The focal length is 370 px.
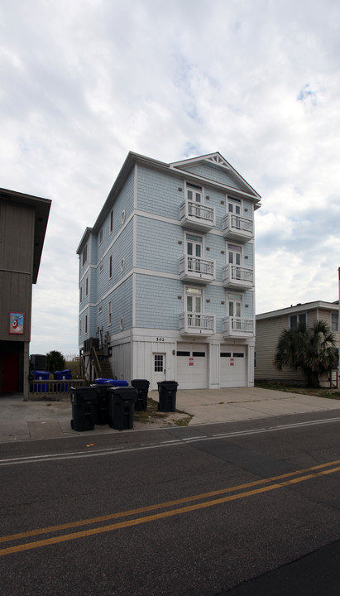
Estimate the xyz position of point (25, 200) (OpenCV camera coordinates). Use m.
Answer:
(-6.08, -4.08, 15.35)

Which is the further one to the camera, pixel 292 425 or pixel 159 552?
pixel 292 425

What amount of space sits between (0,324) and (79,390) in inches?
271

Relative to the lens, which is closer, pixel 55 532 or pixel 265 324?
pixel 55 532

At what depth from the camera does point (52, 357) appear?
29.1m

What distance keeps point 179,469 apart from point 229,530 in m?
2.24

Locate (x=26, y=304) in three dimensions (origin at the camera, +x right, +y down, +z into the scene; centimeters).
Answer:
(-586, 25, 1498)

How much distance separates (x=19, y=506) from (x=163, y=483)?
1975 millimetres

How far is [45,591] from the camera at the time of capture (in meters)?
2.90

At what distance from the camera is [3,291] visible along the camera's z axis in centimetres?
1465

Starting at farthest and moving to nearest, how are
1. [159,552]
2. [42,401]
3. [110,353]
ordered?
1. [110,353]
2. [42,401]
3. [159,552]

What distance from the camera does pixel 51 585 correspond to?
9.74 ft

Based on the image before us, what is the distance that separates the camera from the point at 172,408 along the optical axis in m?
12.7

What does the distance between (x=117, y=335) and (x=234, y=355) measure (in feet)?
24.5

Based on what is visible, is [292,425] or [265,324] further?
[265,324]

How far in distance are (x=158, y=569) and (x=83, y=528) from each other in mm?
1129

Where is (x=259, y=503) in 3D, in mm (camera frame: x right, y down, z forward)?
(1154, 2656, 4727)

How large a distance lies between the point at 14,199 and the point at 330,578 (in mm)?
15859

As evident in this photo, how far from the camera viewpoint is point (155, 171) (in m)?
21.5

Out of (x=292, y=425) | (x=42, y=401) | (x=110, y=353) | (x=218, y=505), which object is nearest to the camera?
(x=218, y=505)

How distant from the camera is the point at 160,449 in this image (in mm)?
7613

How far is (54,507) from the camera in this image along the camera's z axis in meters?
4.49

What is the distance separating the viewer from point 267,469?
6145mm
